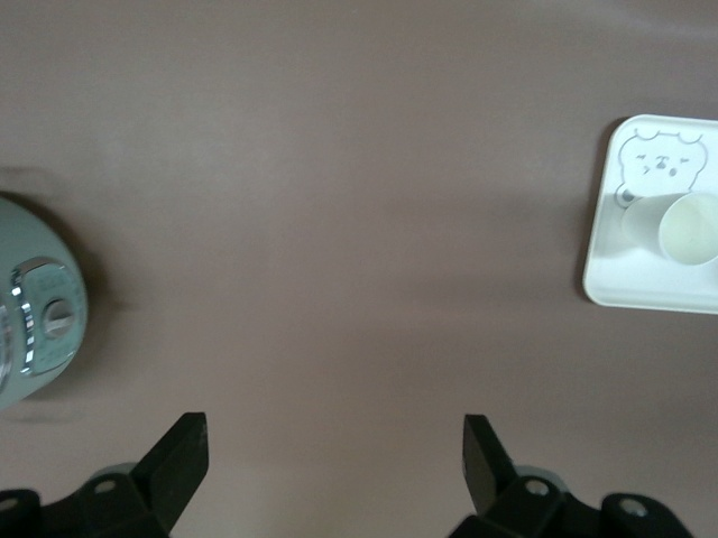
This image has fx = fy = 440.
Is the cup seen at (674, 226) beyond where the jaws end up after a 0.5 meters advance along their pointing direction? Nope.
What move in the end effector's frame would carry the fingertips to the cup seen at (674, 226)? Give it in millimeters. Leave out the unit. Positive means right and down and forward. (+328, -86, +284)
